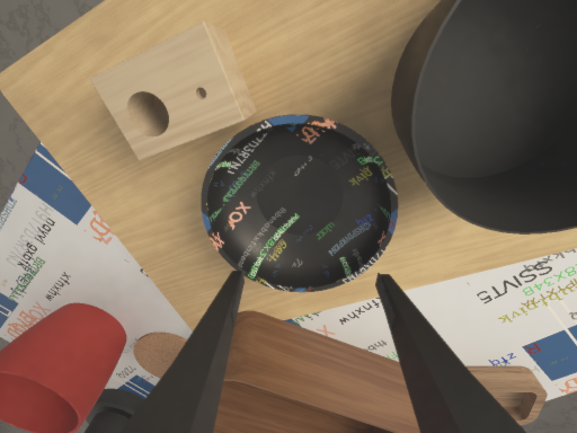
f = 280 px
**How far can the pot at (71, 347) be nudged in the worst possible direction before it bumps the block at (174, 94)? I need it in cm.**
20.7 cm

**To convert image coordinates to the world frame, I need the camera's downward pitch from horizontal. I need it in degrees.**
62 deg

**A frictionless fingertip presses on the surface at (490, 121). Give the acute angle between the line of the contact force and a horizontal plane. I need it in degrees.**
90 deg

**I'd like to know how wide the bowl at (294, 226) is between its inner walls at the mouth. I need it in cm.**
12.5 cm

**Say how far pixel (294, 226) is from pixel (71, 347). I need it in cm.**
24.1 cm

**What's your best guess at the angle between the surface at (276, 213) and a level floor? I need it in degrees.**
0 deg

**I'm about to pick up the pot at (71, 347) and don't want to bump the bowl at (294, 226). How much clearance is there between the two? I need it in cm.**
18.4 cm

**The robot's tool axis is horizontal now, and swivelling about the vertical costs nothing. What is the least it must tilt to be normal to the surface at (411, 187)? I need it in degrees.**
90 deg

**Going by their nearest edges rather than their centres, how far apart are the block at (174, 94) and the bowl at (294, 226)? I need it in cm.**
0.4 cm

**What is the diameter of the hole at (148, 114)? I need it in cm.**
2.6 cm

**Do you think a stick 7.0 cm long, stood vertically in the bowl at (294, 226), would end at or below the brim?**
no

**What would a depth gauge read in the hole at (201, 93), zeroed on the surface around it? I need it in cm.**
0.5 cm

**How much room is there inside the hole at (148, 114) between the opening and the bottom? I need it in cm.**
3.2 cm

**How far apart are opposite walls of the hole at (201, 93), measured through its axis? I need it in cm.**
0.6 cm

